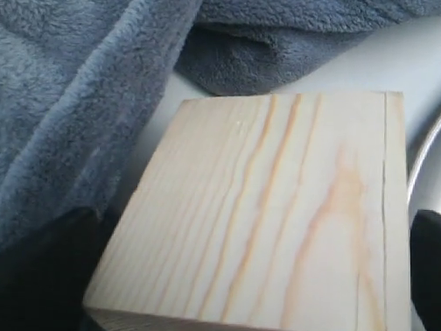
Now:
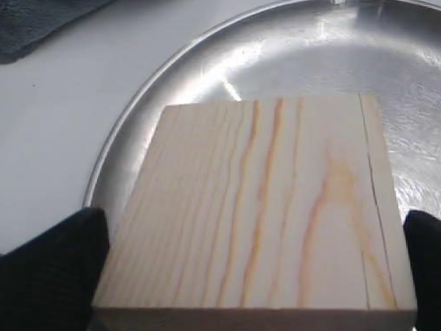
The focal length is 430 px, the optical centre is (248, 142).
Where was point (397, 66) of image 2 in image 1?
out of view
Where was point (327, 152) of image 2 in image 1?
moved
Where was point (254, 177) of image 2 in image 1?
moved
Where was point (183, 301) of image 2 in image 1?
moved
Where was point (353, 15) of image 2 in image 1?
out of view
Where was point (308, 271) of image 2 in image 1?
moved
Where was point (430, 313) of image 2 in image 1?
on the gripper
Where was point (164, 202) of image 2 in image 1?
moved
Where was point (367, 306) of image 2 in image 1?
moved
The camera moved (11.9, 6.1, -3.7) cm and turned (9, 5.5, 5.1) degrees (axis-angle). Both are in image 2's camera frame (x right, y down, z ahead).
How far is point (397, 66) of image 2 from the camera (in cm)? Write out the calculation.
Same point in image 1: out of view, so can't triangulate
Estimated depth ≈ 23.7 cm
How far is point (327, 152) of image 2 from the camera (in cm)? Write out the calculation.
Same point in image 1: it moved, so can't triangulate
Estimated depth ≈ 11.2 cm
